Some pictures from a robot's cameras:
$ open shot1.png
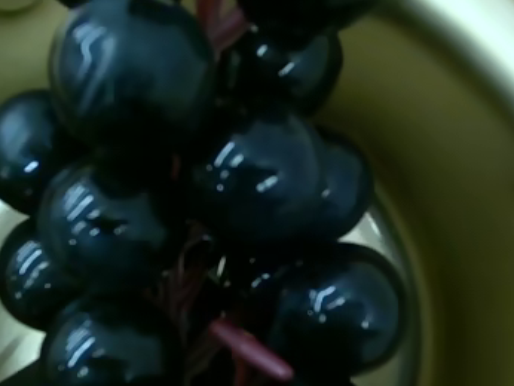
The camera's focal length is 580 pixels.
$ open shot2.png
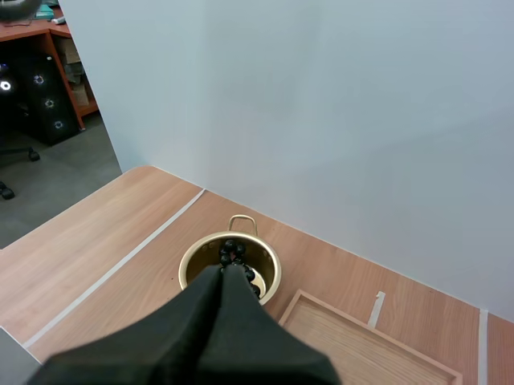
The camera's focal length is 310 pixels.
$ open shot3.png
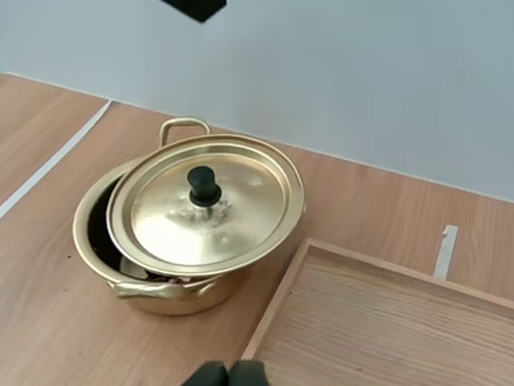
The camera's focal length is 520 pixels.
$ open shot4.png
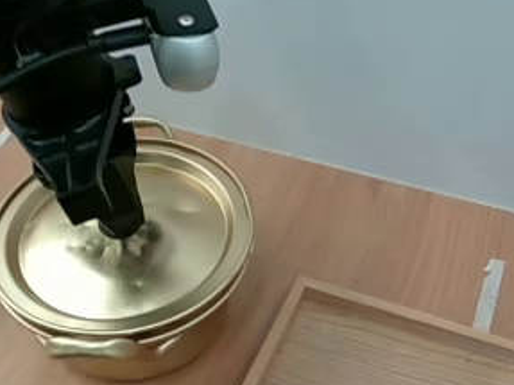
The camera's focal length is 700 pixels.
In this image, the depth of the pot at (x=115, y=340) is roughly 392 millimetres.
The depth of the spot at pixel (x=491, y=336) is 450 millimetres.
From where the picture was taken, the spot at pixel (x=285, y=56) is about 565 millimetres away.
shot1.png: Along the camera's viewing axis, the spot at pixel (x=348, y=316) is 88 millimetres out.
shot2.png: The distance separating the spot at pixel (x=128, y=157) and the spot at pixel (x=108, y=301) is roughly 467 millimetres.
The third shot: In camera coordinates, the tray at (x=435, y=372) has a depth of 403 millimetres.
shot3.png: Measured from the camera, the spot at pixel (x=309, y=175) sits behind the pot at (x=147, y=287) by 199 millimetres.
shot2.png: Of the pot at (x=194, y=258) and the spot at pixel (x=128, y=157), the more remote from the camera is the spot at pixel (x=128, y=157).
